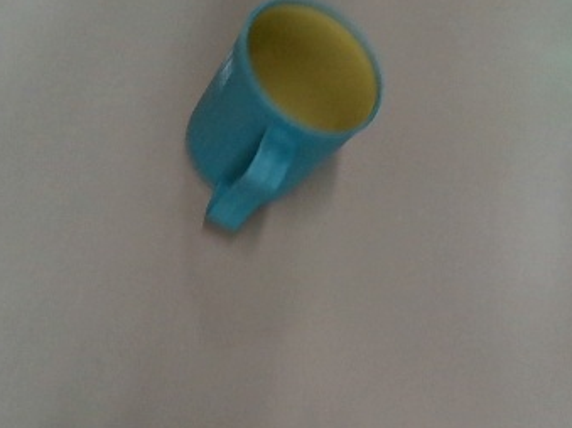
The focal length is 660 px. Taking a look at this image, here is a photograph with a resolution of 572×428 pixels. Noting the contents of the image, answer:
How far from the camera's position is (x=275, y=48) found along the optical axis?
35.7cm

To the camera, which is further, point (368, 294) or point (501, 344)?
point (501, 344)

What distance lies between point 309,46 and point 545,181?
283 millimetres

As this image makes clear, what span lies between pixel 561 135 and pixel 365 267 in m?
0.273

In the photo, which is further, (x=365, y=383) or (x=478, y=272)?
(x=478, y=272)

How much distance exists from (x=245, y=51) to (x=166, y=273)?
12.7 centimetres

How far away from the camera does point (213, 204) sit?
365 millimetres

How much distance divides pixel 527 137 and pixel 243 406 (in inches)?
13.95

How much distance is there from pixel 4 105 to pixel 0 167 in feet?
0.121

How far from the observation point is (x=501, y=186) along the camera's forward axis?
0.516 meters

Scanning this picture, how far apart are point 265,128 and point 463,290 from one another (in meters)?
0.212

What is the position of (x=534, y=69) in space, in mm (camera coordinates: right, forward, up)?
(229, 601, 133)

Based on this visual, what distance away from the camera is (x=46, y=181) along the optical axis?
0.350 metres

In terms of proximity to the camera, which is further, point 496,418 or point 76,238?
point 496,418

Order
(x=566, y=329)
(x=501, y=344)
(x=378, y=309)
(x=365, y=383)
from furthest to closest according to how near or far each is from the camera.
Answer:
(x=566, y=329) > (x=501, y=344) > (x=378, y=309) > (x=365, y=383)

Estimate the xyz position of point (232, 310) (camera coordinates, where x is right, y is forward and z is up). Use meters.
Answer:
(-0.030, 0.368, -0.055)

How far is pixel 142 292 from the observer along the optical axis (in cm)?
34.9

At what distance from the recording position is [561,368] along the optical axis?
1.532 ft

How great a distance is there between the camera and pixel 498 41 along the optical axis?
59.3 cm

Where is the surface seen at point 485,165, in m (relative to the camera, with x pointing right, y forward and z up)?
(0.159, 0.517, 0.038)

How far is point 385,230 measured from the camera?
17.42 inches

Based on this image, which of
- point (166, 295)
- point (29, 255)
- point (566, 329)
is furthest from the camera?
point (566, 329)

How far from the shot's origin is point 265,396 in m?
0.356
